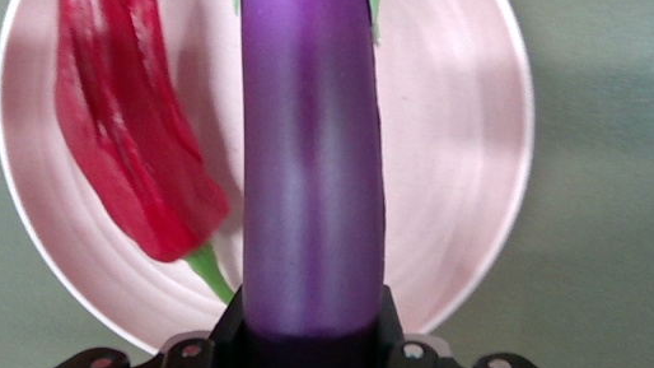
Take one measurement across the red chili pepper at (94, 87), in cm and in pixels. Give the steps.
Physical size ~ 3.4 cm
Edge pixels: (55, 100), (167, 64)
Apparent size = sqrt((167 - 55)**2 + (100 - 64)**2) = 118 px
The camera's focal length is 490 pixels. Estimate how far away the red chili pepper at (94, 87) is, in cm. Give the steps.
Depth = focal length * physical size / apparent size = 490 * 3.4 / 118 = 14.1 cm
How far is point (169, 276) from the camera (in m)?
0.207
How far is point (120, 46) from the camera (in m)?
0.146
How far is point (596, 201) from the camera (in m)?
0.194
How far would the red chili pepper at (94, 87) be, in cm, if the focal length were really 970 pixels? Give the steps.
Depth = focal length * physical size / apparent size = 970 * 3.4 / 118 = 27.9 cm
